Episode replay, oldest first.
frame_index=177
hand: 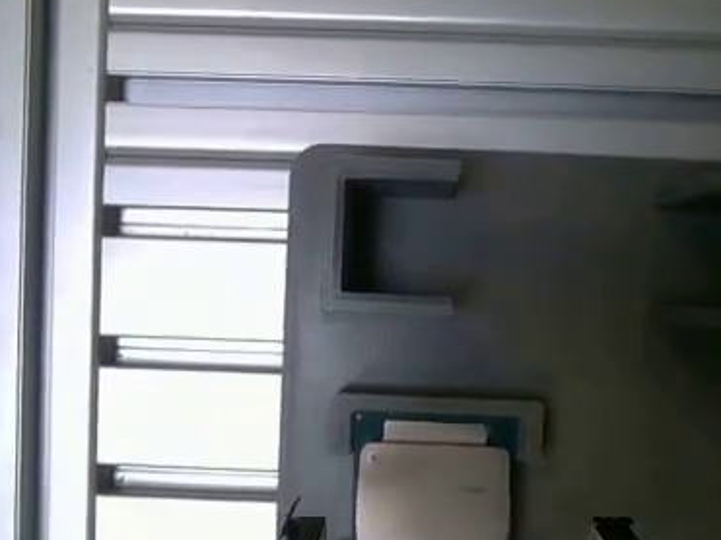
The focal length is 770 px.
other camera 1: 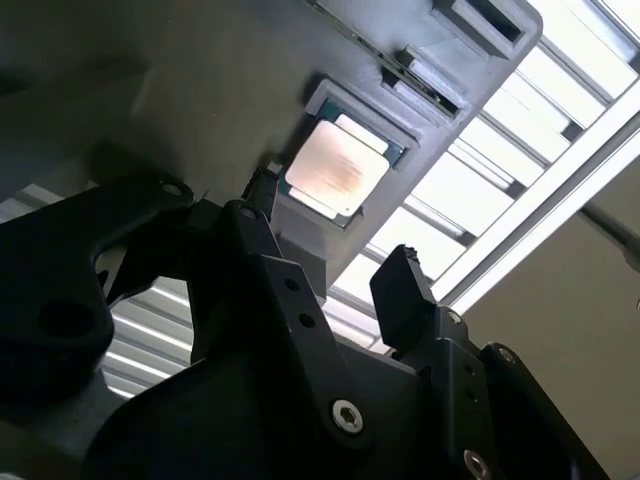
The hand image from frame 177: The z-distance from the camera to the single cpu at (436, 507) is 21 cm.
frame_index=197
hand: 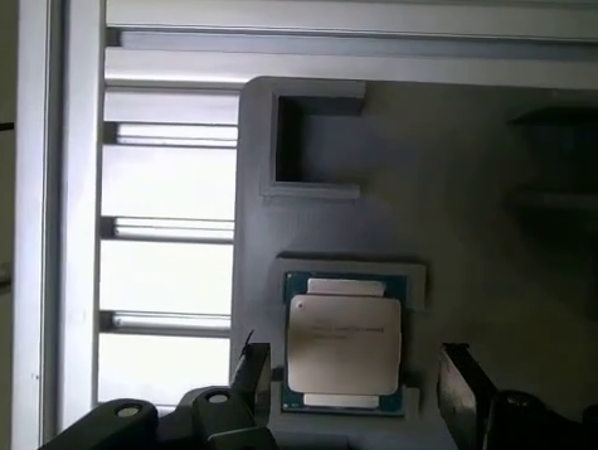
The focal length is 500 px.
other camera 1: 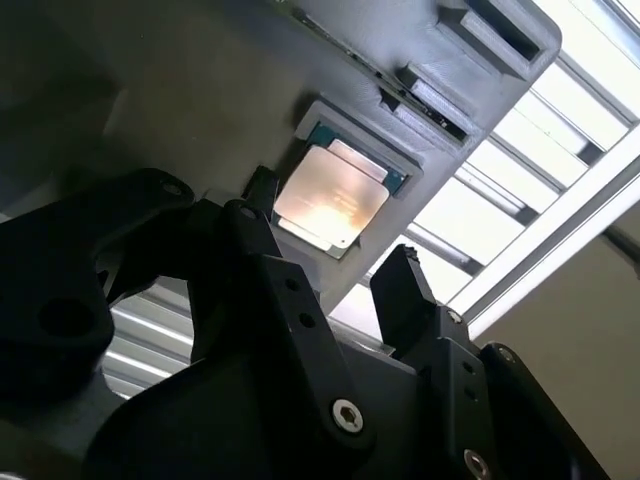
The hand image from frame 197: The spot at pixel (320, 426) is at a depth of 20 cm.
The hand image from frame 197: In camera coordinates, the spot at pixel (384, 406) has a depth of 19 cm.
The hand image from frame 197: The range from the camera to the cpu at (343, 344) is 19 cm.
